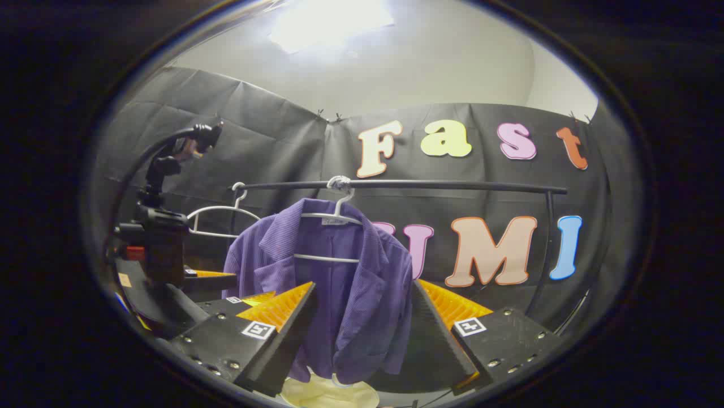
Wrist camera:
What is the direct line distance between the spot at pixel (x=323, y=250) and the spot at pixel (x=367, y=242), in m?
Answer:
0.090 m
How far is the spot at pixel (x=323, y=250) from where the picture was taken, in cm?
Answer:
33.9 cm
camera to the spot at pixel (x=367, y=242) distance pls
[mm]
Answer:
350 mm
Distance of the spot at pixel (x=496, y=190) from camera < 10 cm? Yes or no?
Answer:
No
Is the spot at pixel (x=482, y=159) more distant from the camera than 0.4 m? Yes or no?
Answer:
Yes
